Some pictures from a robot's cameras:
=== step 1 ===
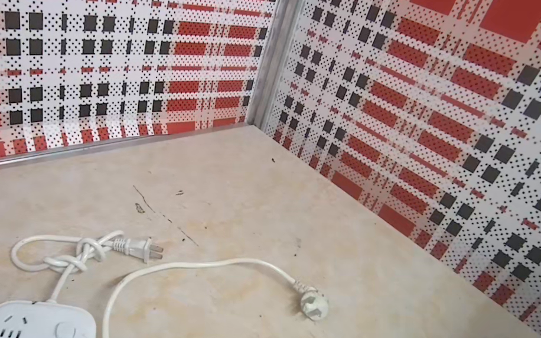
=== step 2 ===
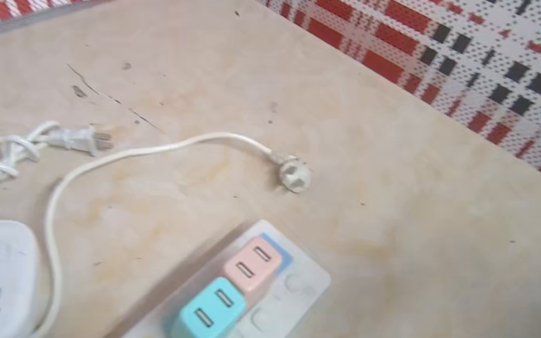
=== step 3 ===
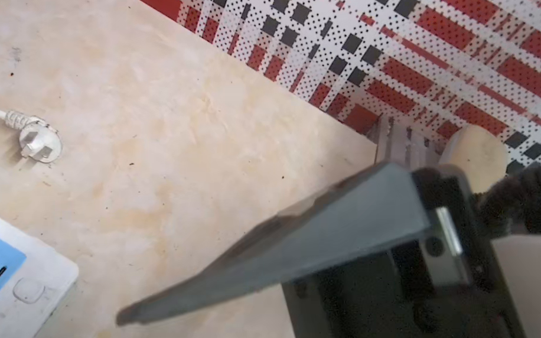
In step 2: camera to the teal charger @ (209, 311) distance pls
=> Approx. 22.9 cm
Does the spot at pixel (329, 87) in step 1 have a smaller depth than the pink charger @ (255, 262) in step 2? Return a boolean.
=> False
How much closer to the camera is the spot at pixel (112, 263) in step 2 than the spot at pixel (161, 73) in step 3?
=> 15.0 cm
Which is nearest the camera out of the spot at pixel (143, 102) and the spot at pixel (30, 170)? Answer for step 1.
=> The spot at pixel (30, 170)
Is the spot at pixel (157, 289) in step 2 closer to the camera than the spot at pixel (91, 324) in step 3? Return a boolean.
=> False
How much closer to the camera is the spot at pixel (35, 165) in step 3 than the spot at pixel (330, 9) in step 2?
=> 40.5 cm
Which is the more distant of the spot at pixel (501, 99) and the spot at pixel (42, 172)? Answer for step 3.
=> The spot at pixel (501, 99)
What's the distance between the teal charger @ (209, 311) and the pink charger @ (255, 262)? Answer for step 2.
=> Approx. 4.6 cm
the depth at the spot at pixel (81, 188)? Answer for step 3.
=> Approx. 32.0 cm
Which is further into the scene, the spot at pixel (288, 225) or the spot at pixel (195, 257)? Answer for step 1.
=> The spot at pixel (288, 225)
